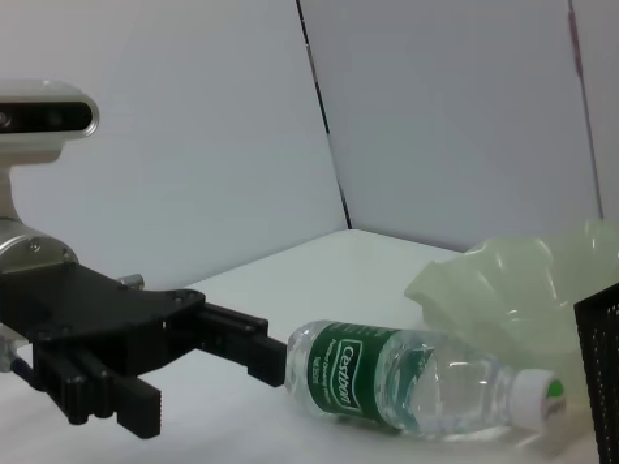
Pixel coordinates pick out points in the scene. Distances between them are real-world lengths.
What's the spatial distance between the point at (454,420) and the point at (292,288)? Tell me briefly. Roughly 389 millimeters in a straight line.
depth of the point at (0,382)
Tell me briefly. Maybe 748 millimeters.
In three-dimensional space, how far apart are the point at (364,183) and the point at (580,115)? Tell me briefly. Best guess: 352 millimeters.
